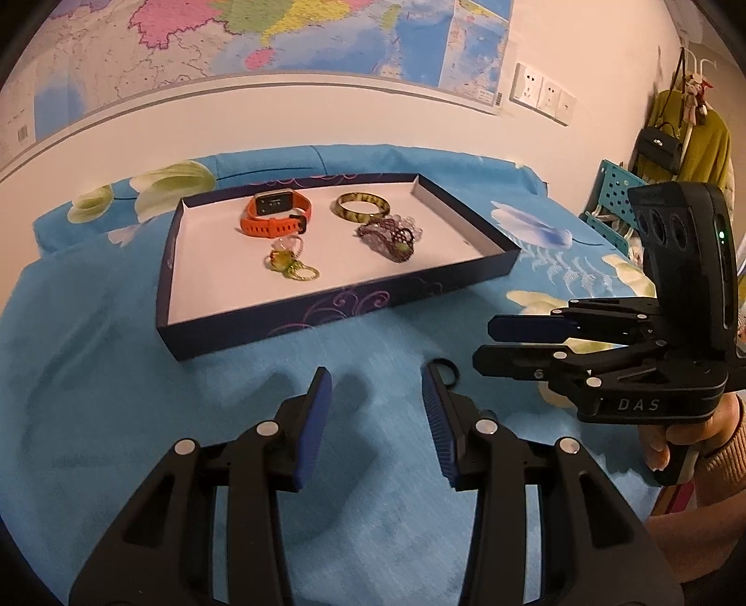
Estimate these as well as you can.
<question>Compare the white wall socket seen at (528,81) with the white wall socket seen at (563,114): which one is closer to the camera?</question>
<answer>The white wall socket seen at (528,81)</answer>
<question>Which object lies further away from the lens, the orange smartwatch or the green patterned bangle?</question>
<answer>The green patterned bangle</answer>
